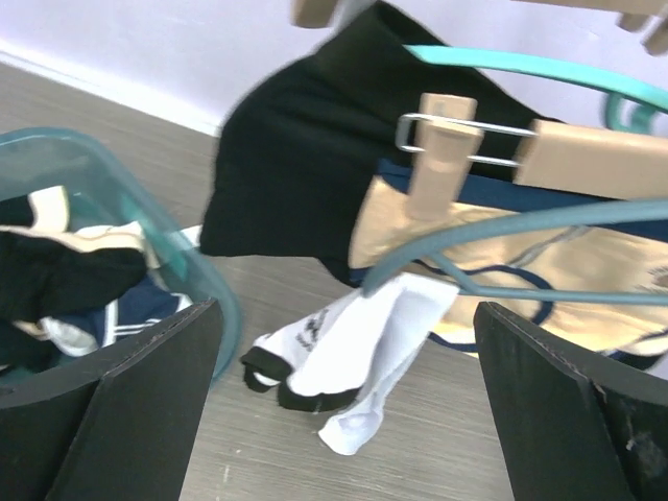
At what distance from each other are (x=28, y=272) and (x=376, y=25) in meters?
0.427

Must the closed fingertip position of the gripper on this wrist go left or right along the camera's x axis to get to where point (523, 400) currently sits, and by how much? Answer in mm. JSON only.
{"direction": "right", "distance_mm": 42}

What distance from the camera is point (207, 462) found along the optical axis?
48.7 centimetres

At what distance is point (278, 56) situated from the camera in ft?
1.935

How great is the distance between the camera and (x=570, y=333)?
306 millimetres

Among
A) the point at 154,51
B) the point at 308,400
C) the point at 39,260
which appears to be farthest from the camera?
the point at 154,51

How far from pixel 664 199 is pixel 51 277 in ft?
1.677

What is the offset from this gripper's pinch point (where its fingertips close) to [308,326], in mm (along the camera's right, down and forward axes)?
(-24, 42, 219)

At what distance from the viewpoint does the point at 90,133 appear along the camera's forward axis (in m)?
0.644

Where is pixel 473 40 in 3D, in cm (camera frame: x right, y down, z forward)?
(16.1, -24.3, 51.4)

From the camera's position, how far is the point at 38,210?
0.558 m

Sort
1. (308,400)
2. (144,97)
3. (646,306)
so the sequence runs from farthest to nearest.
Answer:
1. (144,97)
2. (308,400)
3. (646,306)

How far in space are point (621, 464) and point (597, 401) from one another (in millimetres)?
10

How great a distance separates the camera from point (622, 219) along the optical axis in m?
0.188

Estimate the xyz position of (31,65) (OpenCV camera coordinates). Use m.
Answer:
(-0.439, -0.270, 0.675)

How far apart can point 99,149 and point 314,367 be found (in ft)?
1.295

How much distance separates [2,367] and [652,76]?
2.461ft

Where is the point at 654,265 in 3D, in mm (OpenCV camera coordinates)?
(163, 8, 220)

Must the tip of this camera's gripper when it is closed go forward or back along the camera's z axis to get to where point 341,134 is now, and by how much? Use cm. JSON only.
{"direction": "forward", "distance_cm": 6.8}

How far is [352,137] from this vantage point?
216mm

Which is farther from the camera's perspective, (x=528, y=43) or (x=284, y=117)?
(x=528, y=43)

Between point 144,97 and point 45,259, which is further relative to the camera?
point 144,97

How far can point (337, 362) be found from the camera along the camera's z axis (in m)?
0.327

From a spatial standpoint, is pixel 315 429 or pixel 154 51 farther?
pixel 154 51

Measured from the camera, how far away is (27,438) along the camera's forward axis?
64mm

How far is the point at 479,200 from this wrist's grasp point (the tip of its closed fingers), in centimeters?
9.4

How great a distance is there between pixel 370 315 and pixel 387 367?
68mm
